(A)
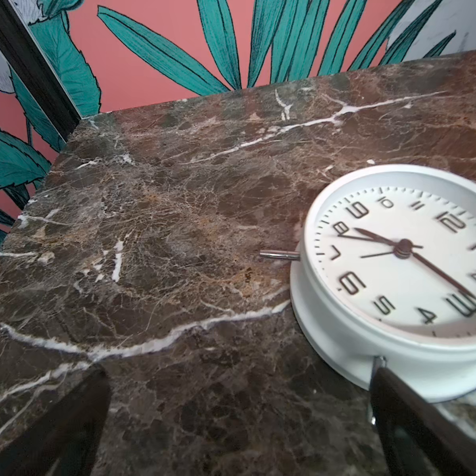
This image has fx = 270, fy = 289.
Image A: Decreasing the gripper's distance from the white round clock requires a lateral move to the right.
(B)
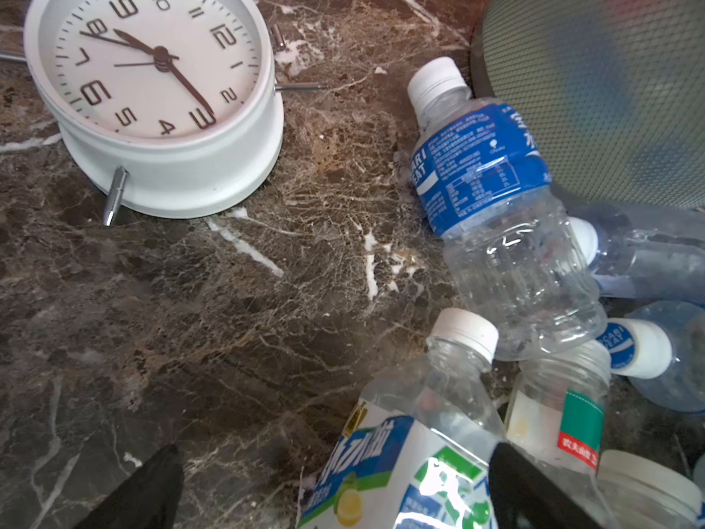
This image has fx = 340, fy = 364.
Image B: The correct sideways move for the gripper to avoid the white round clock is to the right.
